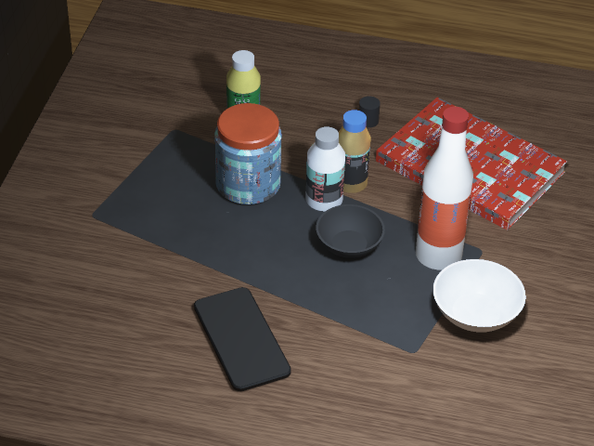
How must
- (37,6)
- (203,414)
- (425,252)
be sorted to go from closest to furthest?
(203,414) < (425,252) < (37,6)

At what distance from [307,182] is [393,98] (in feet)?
0.837

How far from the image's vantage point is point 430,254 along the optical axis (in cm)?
190.5

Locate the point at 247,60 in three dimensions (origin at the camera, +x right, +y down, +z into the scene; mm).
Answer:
(-67, -218, 2039)

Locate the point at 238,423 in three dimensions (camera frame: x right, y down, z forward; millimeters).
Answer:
(-66, 229, 1738)

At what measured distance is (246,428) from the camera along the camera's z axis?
173.2cm

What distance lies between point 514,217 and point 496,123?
199 millimetres

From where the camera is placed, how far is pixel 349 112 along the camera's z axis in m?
1.962

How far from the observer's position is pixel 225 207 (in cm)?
199.2

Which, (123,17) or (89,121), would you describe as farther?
(123,17)

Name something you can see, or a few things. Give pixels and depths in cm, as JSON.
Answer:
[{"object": "book", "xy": [492, 158], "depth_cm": 204.4}, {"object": "cylinder", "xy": [370, 110], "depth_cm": 209.2}]

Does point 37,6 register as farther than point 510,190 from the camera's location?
Yes

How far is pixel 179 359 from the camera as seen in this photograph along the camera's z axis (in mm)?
1805

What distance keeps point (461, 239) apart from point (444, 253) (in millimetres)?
28

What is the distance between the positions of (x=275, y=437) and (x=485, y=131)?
0.588m

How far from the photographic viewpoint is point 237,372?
1782mm

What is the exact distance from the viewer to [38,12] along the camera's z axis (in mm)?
2251

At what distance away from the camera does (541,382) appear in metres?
1.791
